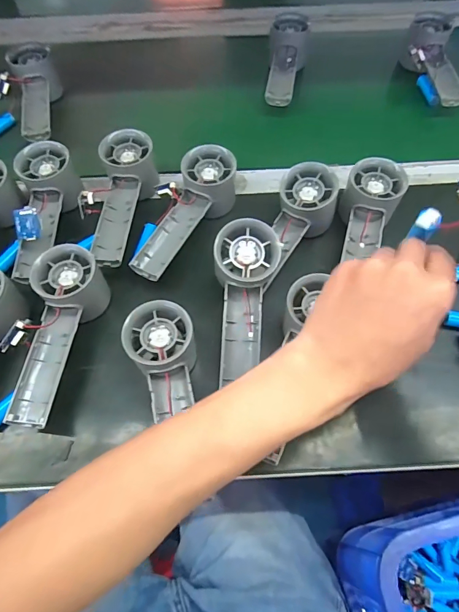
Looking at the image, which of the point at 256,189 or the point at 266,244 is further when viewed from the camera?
the point at 256,189

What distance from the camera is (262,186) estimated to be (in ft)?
1.470

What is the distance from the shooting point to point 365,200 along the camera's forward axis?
38.8cm

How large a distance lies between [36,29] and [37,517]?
732mm

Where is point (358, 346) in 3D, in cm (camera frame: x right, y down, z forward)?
(7.7, 2.4, 22.8)

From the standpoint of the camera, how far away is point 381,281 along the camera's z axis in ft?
0.738

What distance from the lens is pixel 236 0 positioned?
108.7 cm

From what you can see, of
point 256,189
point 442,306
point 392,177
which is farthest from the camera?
point 256,189

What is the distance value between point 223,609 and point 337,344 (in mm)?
339

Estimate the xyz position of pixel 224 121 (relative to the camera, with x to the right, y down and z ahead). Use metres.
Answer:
(-0.008, -0.284, 0.588)

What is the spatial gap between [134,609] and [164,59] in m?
0.728

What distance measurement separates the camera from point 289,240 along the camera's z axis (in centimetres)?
39.0

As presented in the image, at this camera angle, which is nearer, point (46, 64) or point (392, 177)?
point (392, 177)

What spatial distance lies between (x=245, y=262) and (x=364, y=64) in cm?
44.2

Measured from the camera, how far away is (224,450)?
0.716 feet

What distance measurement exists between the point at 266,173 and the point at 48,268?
26.6 centimetres

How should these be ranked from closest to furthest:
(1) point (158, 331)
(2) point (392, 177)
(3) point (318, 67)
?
1. (1) point (158, 331)
2. (2) point (392, 177)
3. (3) point (318, 67)

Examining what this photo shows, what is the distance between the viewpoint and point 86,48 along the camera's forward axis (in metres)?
0.533

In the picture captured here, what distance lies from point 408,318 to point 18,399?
0.299m

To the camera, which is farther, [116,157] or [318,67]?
[318,67]

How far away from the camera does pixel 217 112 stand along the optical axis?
1.927 ft

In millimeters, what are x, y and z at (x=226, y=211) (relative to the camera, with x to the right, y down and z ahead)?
(-4, -106, 428)

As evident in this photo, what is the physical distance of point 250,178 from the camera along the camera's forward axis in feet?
1.506
